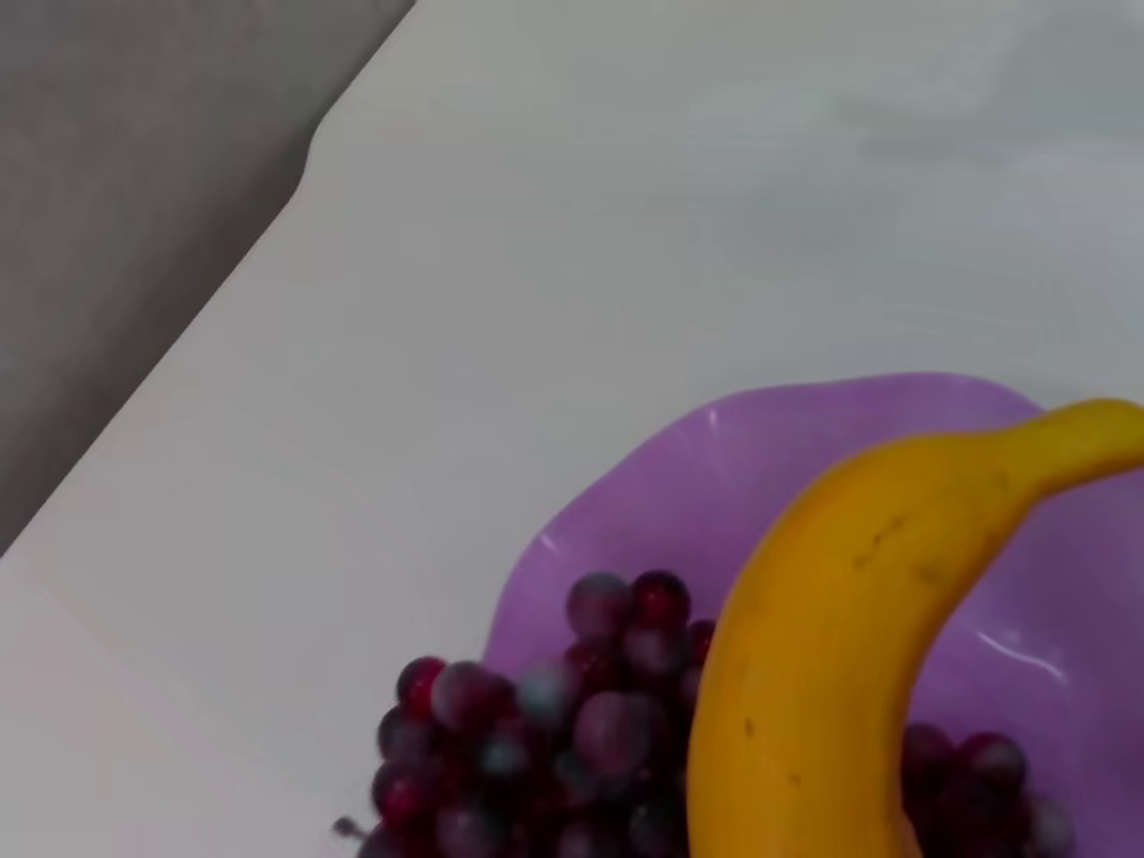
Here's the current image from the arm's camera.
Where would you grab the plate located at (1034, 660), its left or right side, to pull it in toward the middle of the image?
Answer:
Left
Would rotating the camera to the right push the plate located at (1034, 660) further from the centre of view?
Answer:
No
